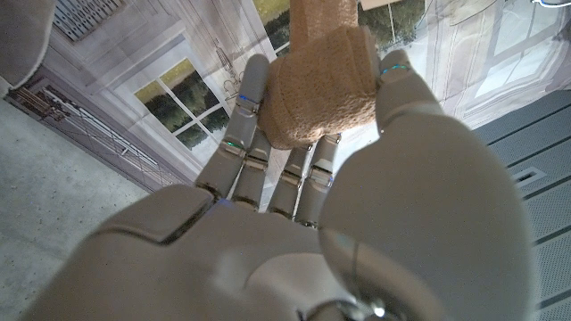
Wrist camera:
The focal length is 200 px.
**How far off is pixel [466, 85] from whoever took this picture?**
~59.6cm.

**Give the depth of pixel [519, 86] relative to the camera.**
~64.8cm.

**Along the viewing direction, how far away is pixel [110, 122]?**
~50.5cm.

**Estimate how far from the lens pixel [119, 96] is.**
~48.4cm.

